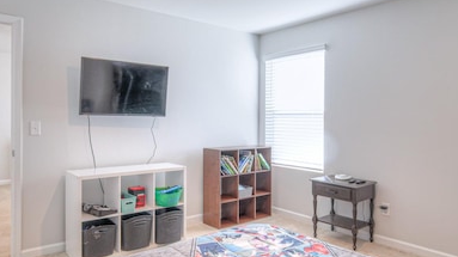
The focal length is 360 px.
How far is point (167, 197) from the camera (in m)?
3.60
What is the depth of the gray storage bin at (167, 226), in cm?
357.4
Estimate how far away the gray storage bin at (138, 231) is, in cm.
335.7
